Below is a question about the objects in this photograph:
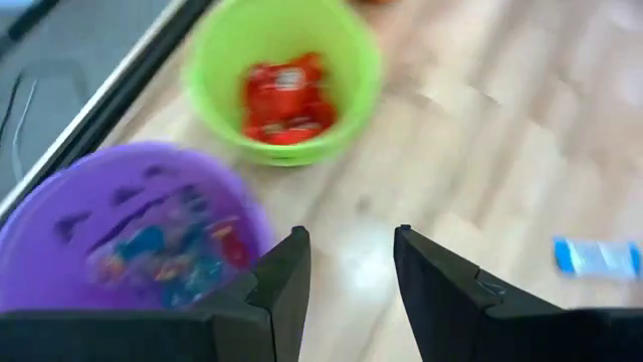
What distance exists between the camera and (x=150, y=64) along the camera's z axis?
0.36 m

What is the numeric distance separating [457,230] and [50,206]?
1.193ft

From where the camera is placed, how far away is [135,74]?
35.5cm

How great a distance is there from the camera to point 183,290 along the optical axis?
0.31m

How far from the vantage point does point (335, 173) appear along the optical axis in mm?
362

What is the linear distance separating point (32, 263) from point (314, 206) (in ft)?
0.76

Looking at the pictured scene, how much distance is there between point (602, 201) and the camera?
0.38m

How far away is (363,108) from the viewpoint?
0.26 m

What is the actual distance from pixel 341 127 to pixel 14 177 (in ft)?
4.61

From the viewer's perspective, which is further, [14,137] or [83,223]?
[14,137]

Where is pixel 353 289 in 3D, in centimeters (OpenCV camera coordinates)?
(3.0, 10.8, 33.7)

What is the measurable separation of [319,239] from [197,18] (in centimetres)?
29.8

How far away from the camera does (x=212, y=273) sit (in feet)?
1.02

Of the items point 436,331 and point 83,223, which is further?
point 83,223

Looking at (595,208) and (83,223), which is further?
(595,208)

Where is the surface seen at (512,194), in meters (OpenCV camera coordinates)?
(0.217, 0.012, 0.373)

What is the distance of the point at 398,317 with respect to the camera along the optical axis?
334mm
